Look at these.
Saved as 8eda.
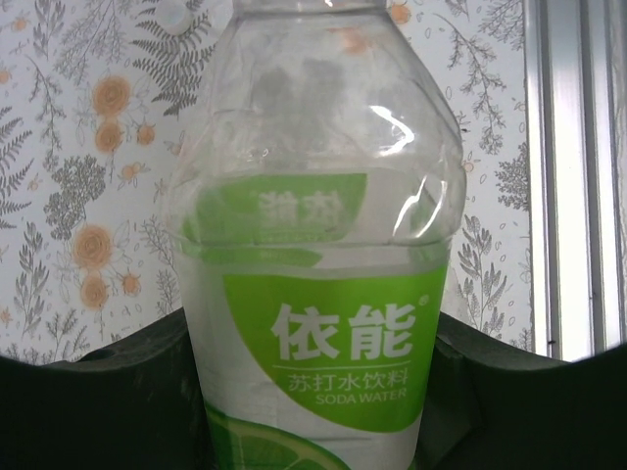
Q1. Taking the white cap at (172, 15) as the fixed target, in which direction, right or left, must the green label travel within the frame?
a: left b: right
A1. a

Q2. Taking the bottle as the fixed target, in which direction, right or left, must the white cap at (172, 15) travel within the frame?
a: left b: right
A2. b

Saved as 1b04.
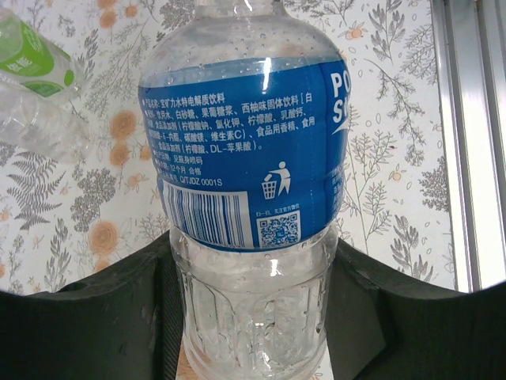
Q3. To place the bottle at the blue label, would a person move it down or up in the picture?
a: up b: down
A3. b

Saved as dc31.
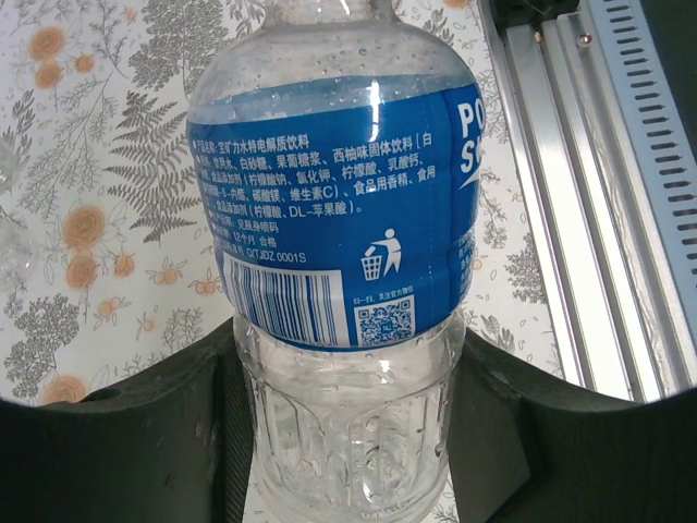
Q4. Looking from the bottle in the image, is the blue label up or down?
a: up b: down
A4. b

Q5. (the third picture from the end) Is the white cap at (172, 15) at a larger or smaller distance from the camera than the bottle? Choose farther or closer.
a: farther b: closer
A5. a

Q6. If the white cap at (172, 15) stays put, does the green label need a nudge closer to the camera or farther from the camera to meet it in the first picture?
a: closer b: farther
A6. b

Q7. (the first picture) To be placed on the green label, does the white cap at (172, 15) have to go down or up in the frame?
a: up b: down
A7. b

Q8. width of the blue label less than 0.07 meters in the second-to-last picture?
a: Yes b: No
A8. a

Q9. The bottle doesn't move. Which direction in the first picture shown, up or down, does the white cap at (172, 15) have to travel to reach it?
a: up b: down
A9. b

